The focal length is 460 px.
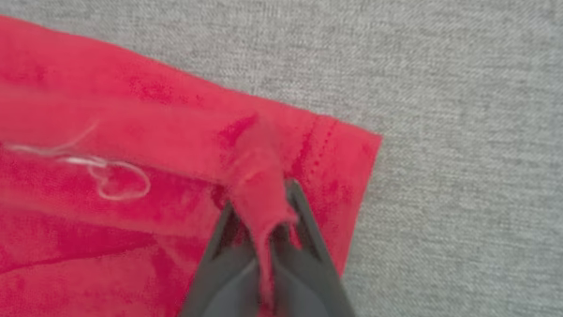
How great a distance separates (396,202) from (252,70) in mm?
54

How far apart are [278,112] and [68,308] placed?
0.269 ft

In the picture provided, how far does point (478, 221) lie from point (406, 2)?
0.206ft

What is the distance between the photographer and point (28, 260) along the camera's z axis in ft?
0.429

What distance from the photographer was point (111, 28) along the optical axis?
0.136 metres

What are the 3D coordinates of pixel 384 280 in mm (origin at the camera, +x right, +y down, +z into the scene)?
(28, 33, 130)

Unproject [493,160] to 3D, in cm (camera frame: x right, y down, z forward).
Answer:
(5.6, 0.1, 12.7)

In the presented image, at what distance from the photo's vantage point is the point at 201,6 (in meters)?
0.134

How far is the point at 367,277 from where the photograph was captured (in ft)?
0.426

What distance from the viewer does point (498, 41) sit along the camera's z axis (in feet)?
0.419

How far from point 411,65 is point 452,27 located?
0.015m

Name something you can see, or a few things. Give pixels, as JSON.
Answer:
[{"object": "loose white thread", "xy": [99, 170]}]

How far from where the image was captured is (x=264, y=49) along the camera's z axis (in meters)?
0.132

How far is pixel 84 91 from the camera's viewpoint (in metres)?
0.124

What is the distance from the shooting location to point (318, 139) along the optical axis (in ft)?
0.418
